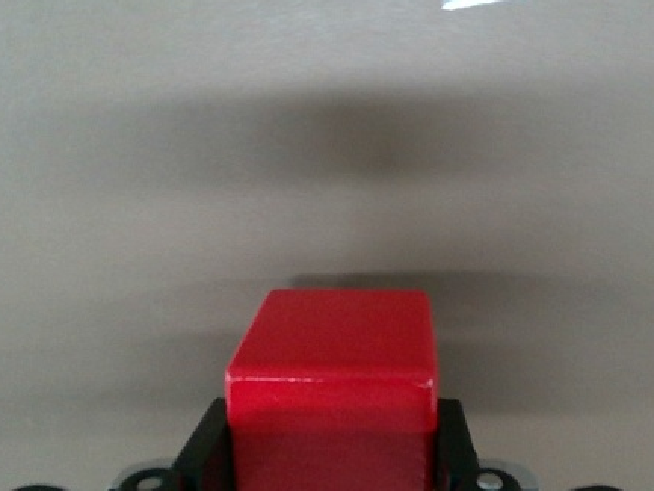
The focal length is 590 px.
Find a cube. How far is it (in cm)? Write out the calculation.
Pixel: (331, 375)
Edge pixels: (228, 416), (435, 416)
Span in the image = 435 - 228 = 207 px
Physical span ~ 4.8 cm
Distance from the camera = focal length * physical span / span in the image = 590 * 4.8 / 207 = 13.7 cm
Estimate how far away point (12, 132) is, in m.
0.188
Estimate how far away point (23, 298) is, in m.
0.202
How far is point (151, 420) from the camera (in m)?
0.212
